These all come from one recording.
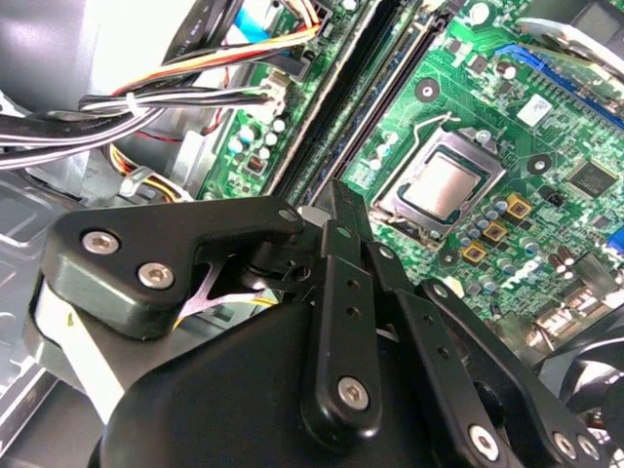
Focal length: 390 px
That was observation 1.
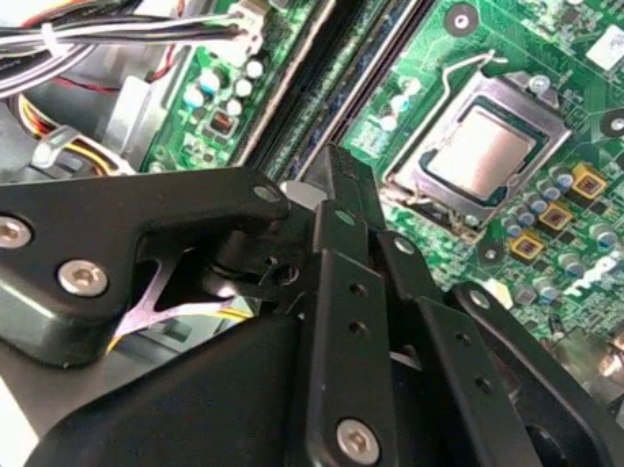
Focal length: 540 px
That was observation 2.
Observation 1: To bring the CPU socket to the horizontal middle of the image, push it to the left.
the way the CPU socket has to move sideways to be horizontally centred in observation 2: left.
